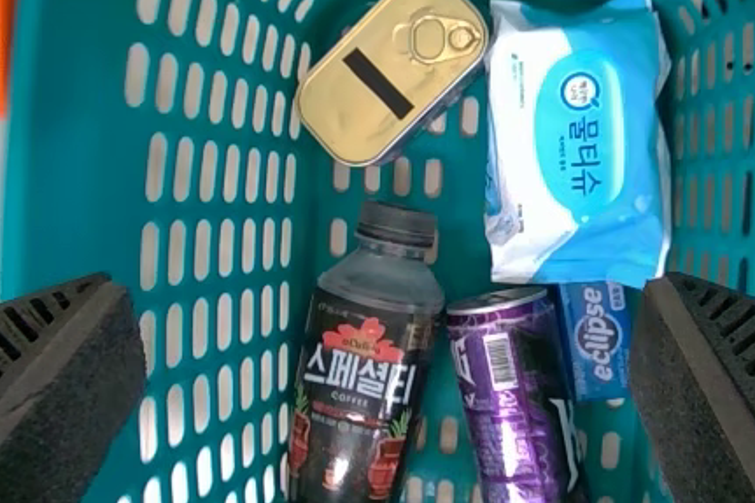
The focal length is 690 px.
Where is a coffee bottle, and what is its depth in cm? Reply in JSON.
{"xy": [356, 391], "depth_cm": 32.9}
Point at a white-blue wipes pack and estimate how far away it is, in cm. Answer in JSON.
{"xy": [578, 139], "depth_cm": 33.0}
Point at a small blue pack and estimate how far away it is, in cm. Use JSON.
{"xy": [592, 339], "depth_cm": 35.8}
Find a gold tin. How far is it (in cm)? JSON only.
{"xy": [395, 69], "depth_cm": 33.9}
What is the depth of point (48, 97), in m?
0.203
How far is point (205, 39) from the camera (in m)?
0.281
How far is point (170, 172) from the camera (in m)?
0.267
